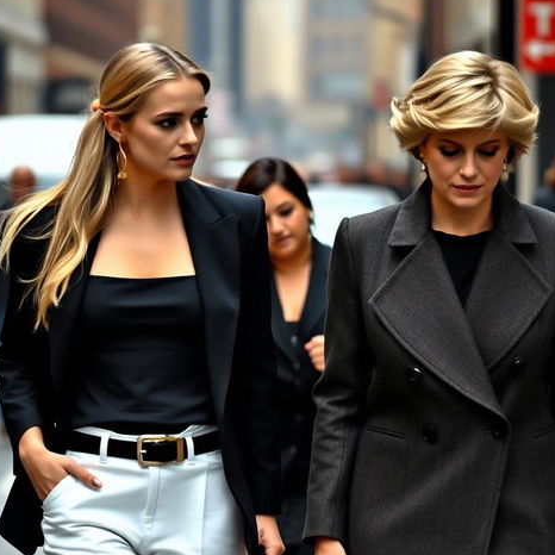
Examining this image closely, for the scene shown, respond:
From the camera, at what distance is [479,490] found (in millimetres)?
3751

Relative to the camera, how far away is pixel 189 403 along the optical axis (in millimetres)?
3953

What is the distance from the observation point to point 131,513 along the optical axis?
393 cm

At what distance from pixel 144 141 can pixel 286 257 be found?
2.00 m

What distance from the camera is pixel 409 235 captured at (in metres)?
3.87

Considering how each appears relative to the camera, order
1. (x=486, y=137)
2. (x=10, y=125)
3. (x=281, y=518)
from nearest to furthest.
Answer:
(x=486, y=137) < (x=281, y=518) < (x=10, y=125)

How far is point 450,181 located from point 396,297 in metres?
0.26

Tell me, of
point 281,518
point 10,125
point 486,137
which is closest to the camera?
point 486,137

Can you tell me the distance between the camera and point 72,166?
13.6ft

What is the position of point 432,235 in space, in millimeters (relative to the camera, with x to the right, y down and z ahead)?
(318, -86, 3890)

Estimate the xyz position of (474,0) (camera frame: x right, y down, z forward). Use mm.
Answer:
(4973, -6984, 48118)

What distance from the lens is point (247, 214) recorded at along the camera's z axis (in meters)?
4.18

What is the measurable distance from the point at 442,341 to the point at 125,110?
0.82m

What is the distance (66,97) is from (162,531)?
56956 millimetres

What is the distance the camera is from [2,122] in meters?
18.2

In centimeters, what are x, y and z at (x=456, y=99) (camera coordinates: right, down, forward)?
(35, -34, 368)

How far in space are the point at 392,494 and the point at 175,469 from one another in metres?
0.45

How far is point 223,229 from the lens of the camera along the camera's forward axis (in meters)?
4.10

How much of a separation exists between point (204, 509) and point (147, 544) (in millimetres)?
141

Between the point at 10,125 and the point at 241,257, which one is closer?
the point at 241,257

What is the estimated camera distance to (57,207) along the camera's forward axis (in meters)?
4.11

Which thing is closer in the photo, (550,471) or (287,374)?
(550,471)

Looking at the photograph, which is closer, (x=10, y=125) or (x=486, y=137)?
(x=486, y=137)
